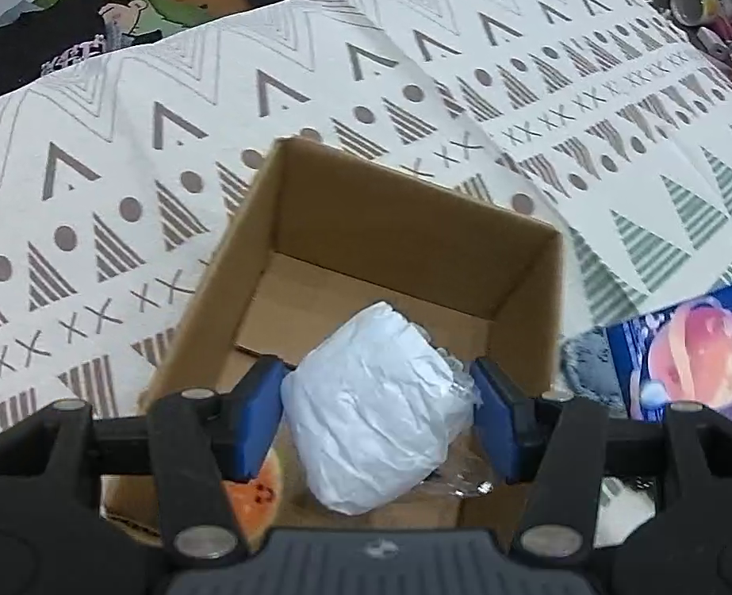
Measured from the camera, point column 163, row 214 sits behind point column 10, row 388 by 2.8 inches.
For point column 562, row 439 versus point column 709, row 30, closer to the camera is point column 562, row 439.
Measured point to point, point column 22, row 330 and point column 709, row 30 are 34.4 inches apart.
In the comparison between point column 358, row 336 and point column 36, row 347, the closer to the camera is point column 358, row 336.
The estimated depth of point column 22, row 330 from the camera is 11.3 inches.
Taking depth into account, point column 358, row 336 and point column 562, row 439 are 2.6 inches apart.
